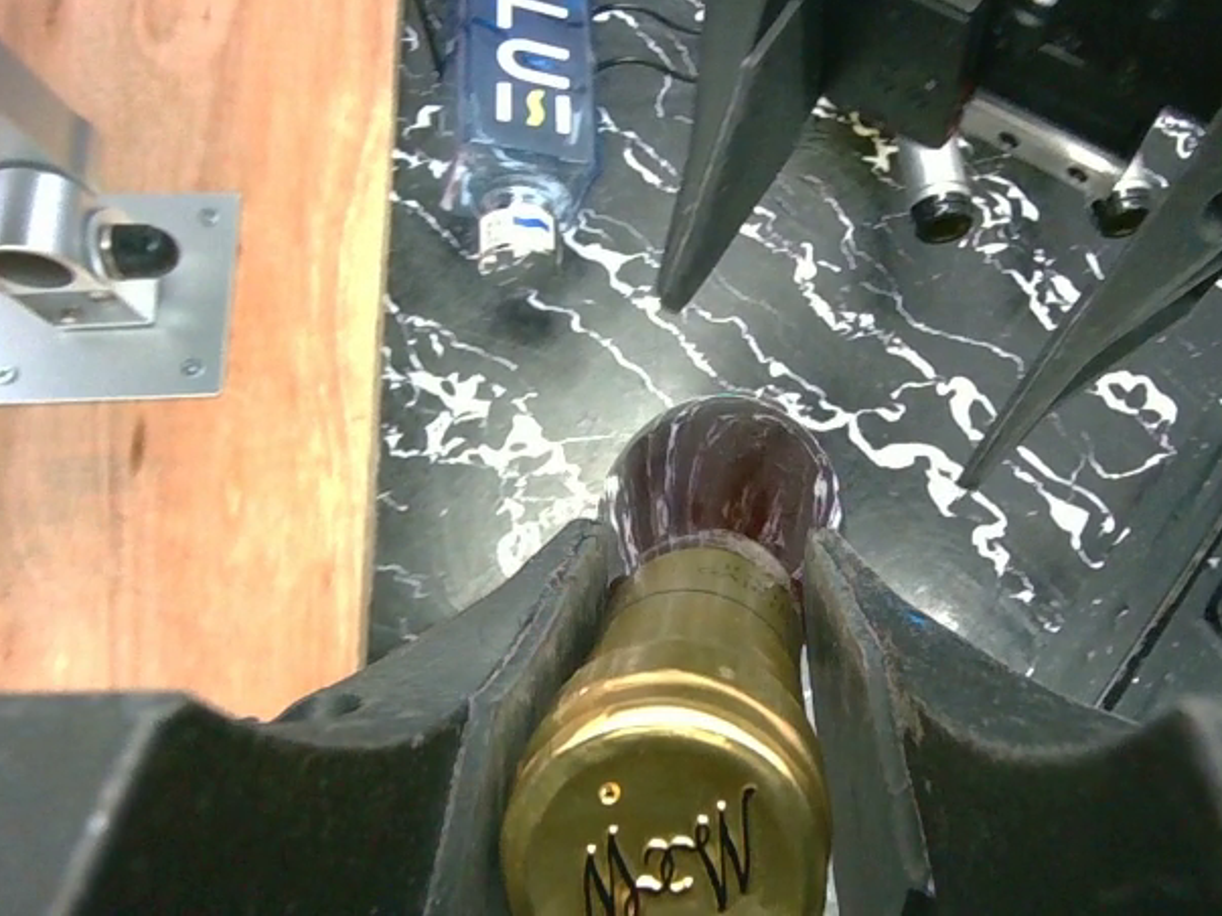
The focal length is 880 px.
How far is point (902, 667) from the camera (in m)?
0.085
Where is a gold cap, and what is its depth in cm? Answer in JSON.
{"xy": [665, 823], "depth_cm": 8.7}
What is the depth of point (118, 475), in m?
0.361
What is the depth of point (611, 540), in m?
0.143
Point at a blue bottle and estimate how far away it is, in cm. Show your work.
Position in the image: (521, 177)
Opposite edges: (459, 109), (592, 109)
Apparent size = 592 − 459 = 133 px
Actual size ≈ 5.6 cm
Depth = focal length × actual size / apparent size = 880 × 5.6 / 133 = 37.1 cm
